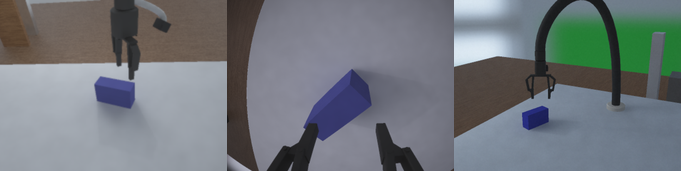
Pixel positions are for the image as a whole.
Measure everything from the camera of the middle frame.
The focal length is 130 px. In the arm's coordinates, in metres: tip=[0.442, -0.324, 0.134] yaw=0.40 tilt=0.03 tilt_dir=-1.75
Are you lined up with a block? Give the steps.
Block: at (340, 104)
Going straight down, the gripper lands at: (349, 104)
Error right in the picture ≈ -0.011 m
Error up in the picture ≈ -0.001 m
Picture right, in the arm's axes = (cos(yaw), sin(yaw)) = (cos(0.40), sin(0.40)) = (0.921, 0.389)
Picture up, in the arm's axes = (-sin(yaw), cos(yaw)) = (-0.389, 0.921)
Move = error right · picture right + error up · picture up = -0.011 · (0.921, 0.389) + (-0.001) · (-0.389, 0.921) = (-0.010, -0.005) m
New position = tip + move = (0.442, -0.324) + (-0.010, -0.005) = (0.432, -0.329) m
Length of the move = √((-0.010)² + (-0.005)²) = 0.011 m
Lined up (within 0.02 m)? 0.011 < 0.02, so yes
